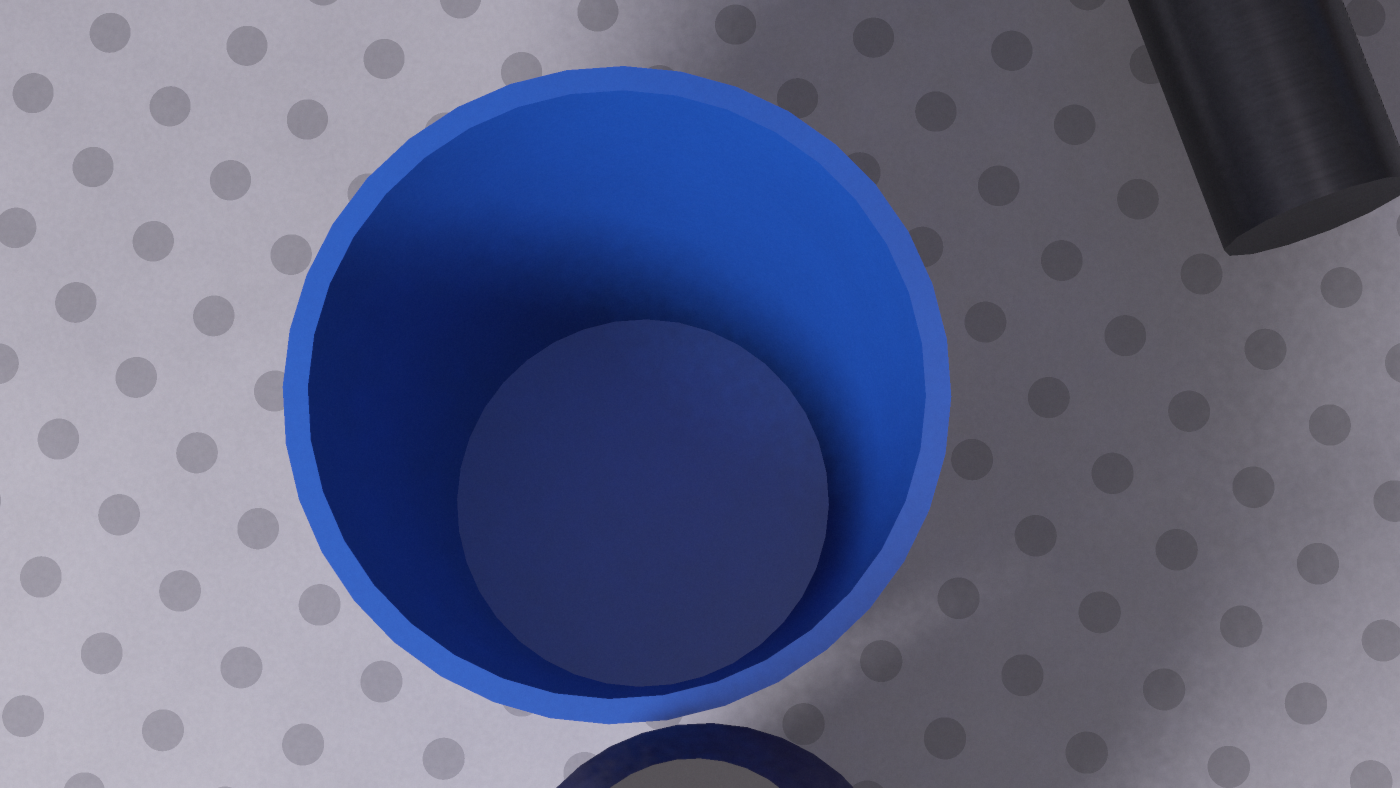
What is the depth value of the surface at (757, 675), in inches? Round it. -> around 25 inches
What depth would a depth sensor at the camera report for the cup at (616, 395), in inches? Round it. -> around 29 inches
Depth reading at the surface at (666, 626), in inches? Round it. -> around 29 inches
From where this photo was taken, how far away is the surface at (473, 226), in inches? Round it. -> around 27 inches
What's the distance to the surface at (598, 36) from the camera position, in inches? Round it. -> around 29 inches
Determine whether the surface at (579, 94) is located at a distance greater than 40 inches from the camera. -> nope
